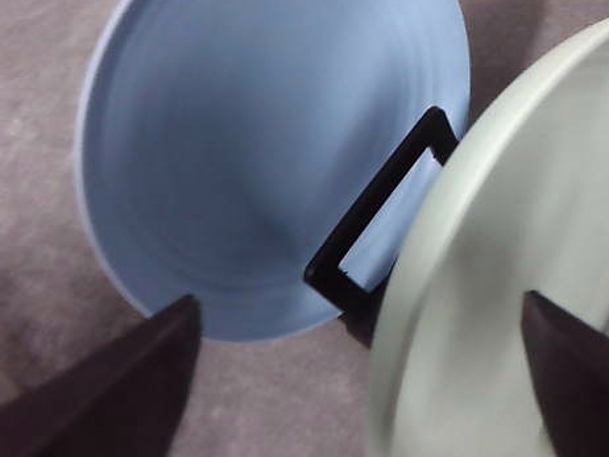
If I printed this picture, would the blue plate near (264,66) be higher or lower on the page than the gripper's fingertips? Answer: higher
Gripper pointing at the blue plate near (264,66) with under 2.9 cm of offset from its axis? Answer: nope
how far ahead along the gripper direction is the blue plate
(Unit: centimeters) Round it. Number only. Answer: 16
